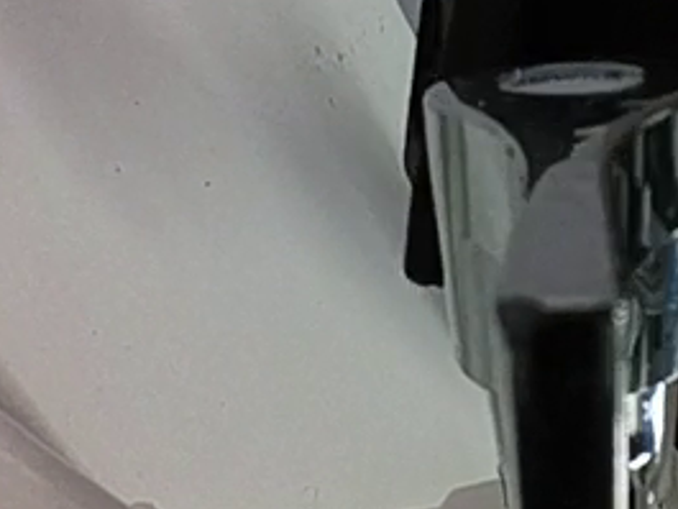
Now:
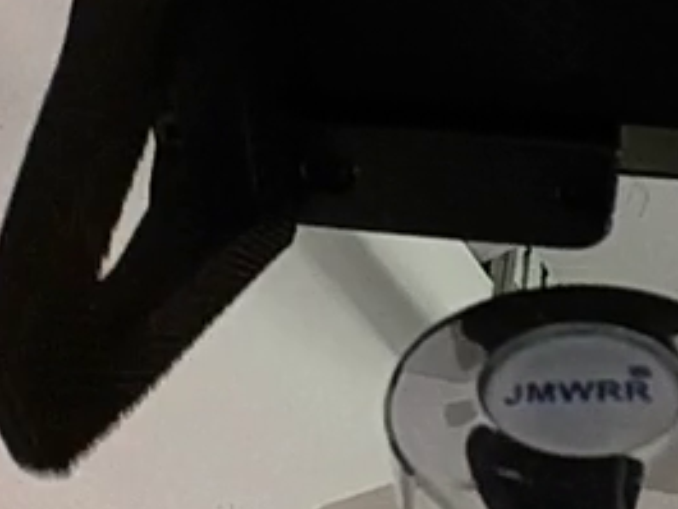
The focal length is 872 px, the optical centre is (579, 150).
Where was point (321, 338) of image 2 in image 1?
[406, 341]
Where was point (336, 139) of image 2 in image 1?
hidden
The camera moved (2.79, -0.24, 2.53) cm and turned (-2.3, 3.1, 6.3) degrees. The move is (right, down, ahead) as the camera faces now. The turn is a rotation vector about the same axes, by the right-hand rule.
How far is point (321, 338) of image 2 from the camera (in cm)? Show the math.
Match in image 1: (406, 341)
Lens distortion: too large to triangulate
Depth by eye ≈ 45.1 cm
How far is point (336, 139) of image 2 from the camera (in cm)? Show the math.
Match in image 1: hidden, so can't triangulate
Depth by eye ≈ 12.0 cm
